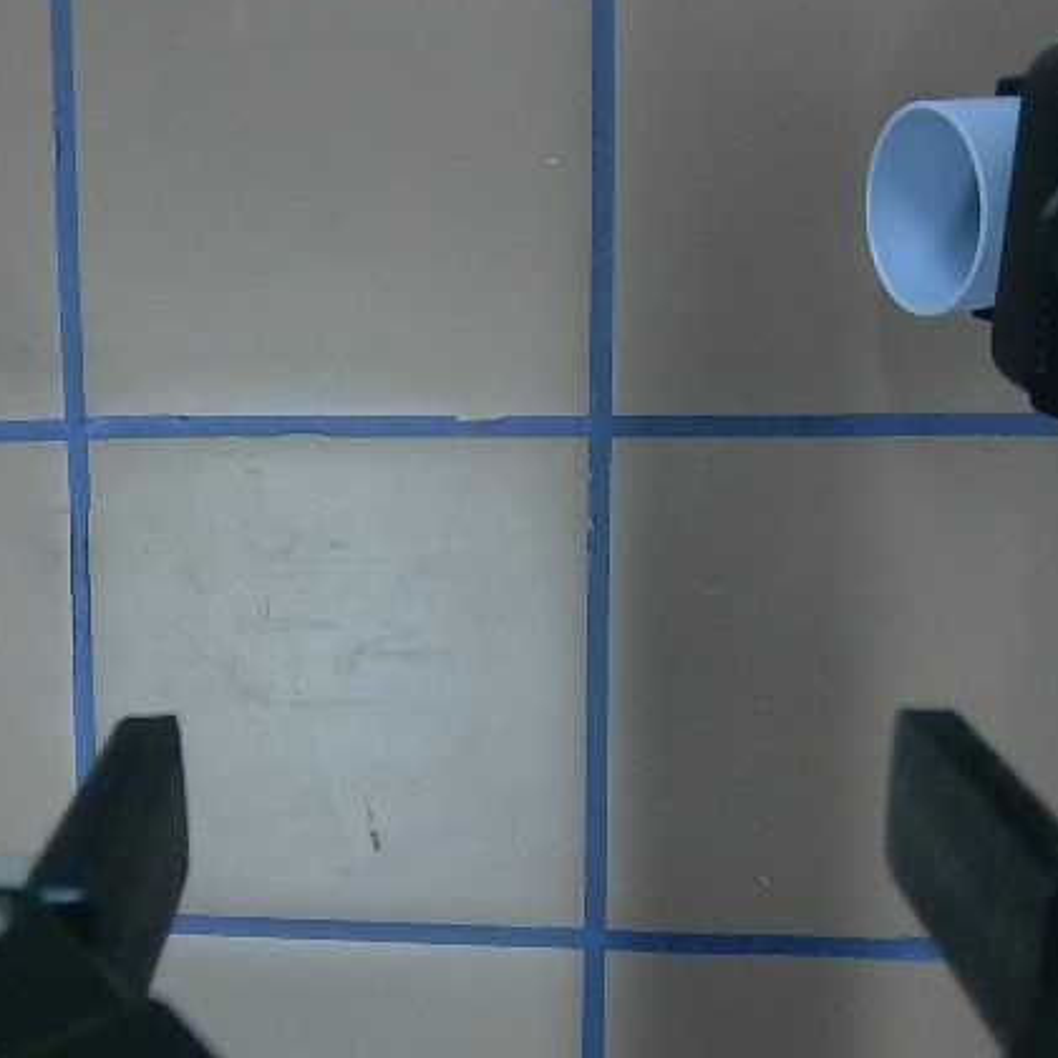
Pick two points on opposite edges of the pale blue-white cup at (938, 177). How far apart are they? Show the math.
Actual size ≈ 7.6 cm
Opposite edges: (921, 314), (949, 99)
Apparent size = √((949 - 921)² + (314 - 99)²) = 217 px
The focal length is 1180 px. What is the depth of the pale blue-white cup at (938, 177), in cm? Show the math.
Depth = focal length × actual size / apparent size = 1180 × 7.6 / 217 = 41.3 cm
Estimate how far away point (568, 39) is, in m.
0.51
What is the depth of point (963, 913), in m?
0.12
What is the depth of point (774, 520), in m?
0.52
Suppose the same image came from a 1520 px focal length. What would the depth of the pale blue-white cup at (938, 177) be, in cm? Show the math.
Depth = focal length × actual size / apparent size = 1520 × 7.6 / 217 = 53.2 cm
